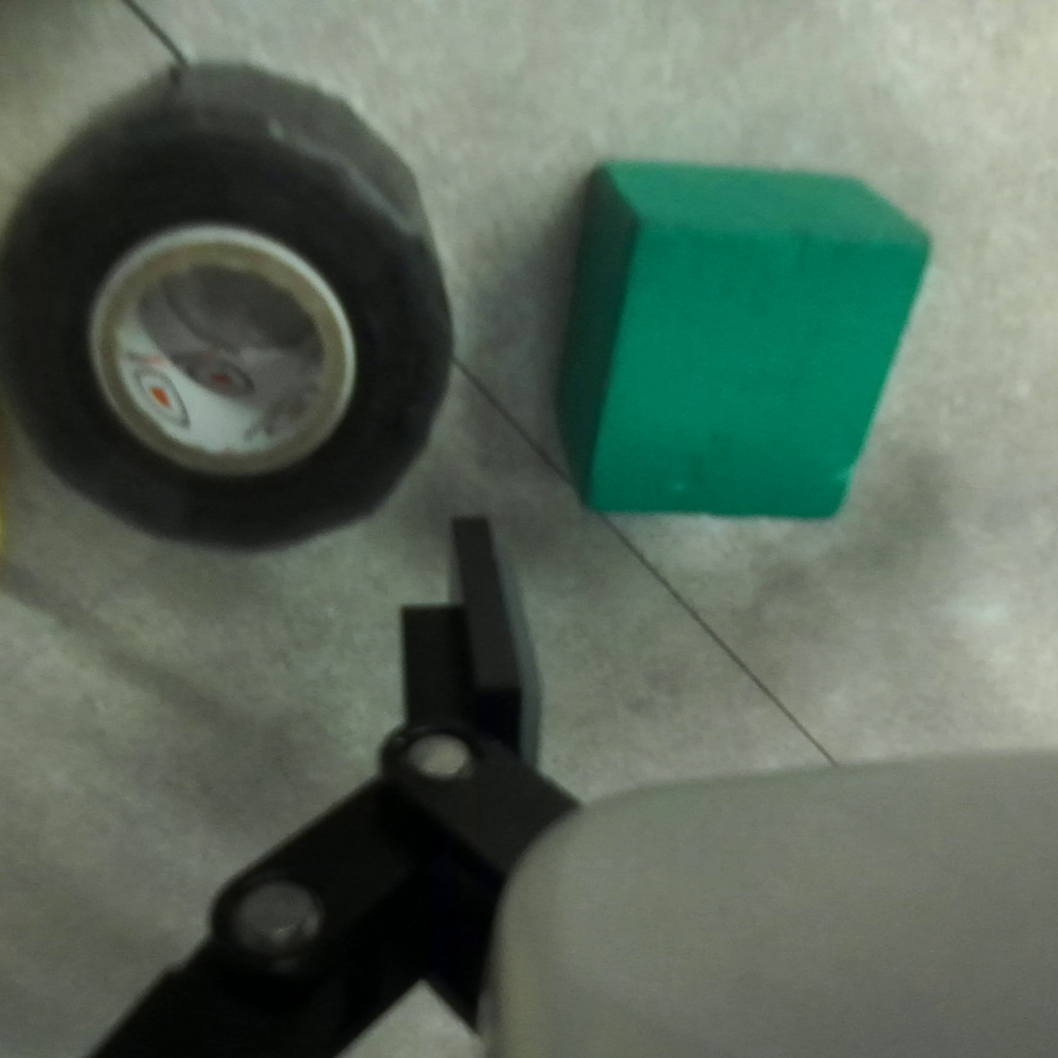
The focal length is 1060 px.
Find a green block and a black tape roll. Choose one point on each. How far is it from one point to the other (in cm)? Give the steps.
Green block: at (747, 265), depth ≈ 12.3 cm
Black tape roll: at (238, 160), depth ≈ 11.0 cm
Offset across the image ≈ 5.8 cm
Depth offset = 12.3 - 11.0 = 1.3 cm
Total distance = √(offset across the image² + depth offset²) = √(5.8² + 1.3²) = 5.9 cm
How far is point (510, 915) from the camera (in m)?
0.077
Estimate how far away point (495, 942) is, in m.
0.077
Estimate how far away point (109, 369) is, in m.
0.124
